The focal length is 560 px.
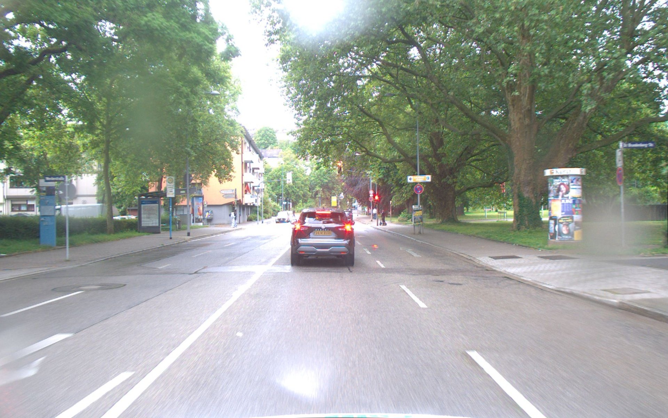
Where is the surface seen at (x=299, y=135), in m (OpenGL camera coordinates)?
(-3.32, 5.56, -46.63)

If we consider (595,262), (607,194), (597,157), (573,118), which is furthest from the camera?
(607,194)

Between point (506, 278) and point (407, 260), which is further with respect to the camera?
point (407, 260)

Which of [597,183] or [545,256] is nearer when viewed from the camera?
[545,256]

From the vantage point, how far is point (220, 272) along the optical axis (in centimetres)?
1455

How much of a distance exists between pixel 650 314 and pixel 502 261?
9013 millimetres

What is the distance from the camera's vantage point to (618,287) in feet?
36.0

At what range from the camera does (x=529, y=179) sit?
28071mm

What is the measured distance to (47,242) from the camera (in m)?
24.3

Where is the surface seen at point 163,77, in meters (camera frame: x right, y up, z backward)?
(-8.02, 5.56, -25.60)

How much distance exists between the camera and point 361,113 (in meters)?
45.8

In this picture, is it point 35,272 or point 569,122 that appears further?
point 569,122

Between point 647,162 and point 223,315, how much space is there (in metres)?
32.3

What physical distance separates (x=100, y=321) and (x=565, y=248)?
56.1 feet

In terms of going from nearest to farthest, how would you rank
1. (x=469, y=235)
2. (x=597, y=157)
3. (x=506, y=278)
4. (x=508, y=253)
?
(x=506, y=278) < (x=508, y=253) < (x=469, y=235) < (x=597, y=157)

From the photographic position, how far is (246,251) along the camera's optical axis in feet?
72.6

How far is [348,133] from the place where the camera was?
4847 cm

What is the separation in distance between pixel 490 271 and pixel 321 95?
21540 millimetres

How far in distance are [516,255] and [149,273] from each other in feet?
38.0

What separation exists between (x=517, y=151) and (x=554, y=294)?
19357 mm

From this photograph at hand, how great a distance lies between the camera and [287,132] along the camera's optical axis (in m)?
46.6

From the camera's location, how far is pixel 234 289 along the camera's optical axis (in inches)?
436

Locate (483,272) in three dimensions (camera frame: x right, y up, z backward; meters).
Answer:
(3.86, -1.71, -15.02)
